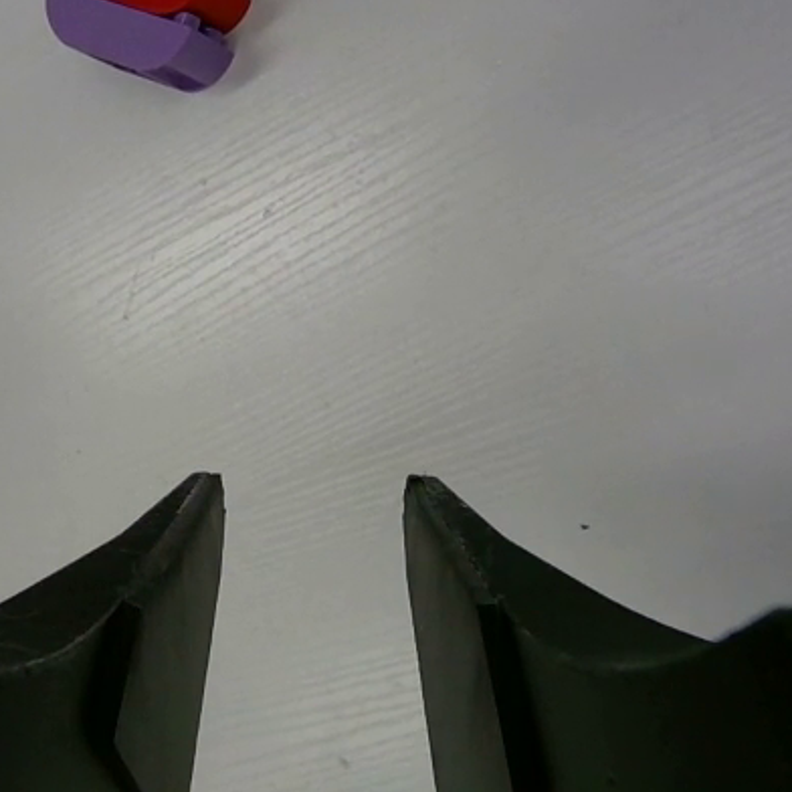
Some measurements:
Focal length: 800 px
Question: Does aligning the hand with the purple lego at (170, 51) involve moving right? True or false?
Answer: false

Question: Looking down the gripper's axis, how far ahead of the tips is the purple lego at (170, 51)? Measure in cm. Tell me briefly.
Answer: 17.6 cm more.

